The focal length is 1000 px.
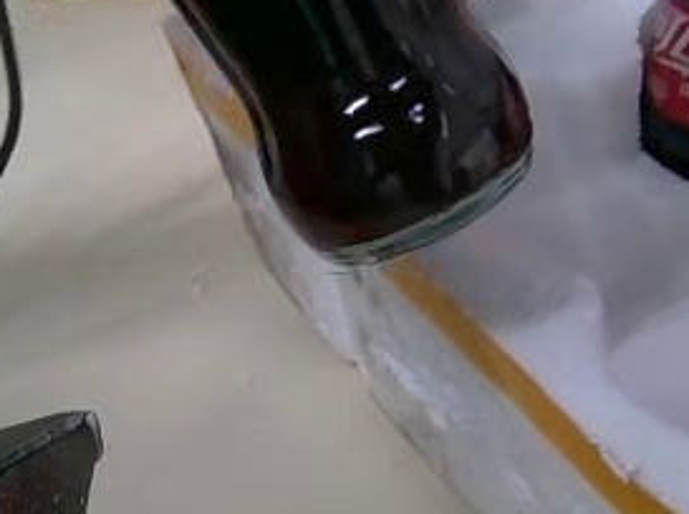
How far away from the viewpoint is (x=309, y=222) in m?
0.20

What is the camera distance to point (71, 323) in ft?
1.20

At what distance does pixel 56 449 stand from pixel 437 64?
0.409 ft

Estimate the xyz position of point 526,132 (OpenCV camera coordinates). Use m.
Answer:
(0.036, -0.024, 0.204)

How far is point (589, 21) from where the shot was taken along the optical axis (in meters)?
0.30

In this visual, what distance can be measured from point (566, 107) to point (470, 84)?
0.10 metres

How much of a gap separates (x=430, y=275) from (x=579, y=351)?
0.129 ft

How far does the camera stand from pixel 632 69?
0.28 metres

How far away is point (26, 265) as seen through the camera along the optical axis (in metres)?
0.39

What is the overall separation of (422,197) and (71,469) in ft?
0.38

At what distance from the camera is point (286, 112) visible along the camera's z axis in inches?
7.61

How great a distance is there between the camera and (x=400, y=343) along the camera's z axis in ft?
0.87

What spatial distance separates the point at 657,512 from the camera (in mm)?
175

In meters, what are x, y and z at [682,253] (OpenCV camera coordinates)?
(0.085, 0.000, 0.257)

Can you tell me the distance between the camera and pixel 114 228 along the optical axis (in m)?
0.40

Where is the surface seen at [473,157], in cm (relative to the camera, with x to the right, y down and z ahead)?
(2.4, -1.8, 19.4)

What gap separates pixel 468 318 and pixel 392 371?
7.1 centimetres

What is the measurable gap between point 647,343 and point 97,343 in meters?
0.20
